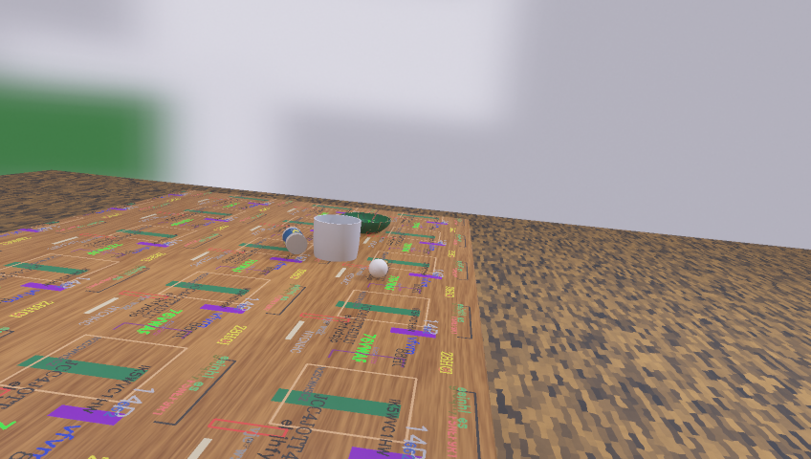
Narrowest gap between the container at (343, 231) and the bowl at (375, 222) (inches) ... 6.6
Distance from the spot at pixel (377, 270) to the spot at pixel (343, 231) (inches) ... 5.6
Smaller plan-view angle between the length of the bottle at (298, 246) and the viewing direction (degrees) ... 22
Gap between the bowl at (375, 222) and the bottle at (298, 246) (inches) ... 7.1
